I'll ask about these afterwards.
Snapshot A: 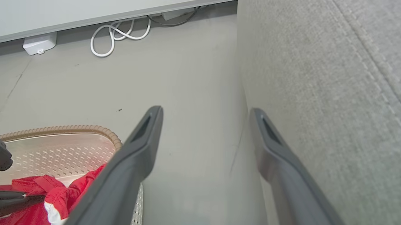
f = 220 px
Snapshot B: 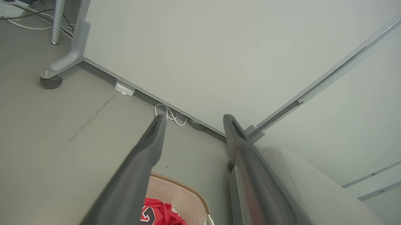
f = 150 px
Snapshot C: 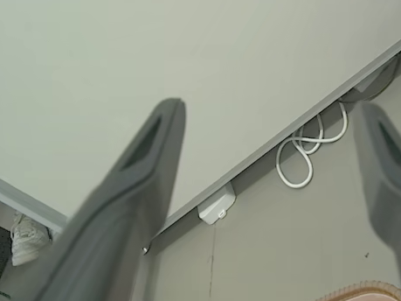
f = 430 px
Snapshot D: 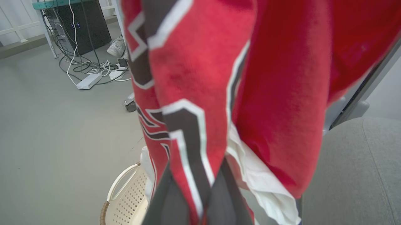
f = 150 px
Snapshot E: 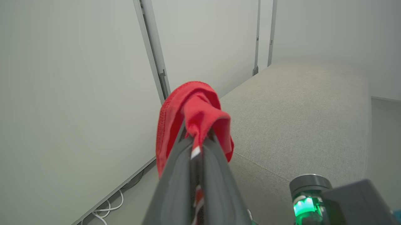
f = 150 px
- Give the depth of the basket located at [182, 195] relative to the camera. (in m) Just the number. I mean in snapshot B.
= 0.476
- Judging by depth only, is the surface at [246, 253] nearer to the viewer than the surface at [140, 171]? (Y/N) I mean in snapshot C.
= N.
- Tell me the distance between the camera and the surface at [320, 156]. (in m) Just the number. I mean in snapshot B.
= 1.041
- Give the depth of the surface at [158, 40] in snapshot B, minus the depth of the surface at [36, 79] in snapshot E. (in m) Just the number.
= 0.214
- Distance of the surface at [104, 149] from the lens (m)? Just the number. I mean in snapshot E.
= 0.607
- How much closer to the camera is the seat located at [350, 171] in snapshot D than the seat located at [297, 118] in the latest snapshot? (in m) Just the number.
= 0.218
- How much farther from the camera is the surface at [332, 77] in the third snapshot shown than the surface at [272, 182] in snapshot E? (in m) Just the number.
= 0.414
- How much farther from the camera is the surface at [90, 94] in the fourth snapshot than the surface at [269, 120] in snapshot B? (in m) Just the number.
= 0.142
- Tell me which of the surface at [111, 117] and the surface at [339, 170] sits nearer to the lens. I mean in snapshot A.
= surface at [339, 170]
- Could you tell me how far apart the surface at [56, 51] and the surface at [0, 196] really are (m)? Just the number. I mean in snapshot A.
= 0.555
